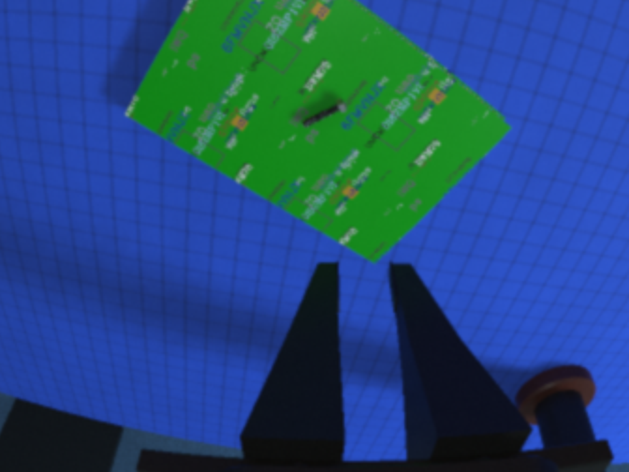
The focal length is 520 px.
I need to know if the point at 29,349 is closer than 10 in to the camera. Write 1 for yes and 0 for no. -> 0
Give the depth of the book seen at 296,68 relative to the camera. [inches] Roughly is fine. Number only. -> 11
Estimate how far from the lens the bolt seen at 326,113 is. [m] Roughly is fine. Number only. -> 0.30
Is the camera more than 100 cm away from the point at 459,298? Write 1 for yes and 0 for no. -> 0
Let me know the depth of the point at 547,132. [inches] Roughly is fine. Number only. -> 13
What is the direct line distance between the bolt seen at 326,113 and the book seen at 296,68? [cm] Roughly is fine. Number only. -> 3
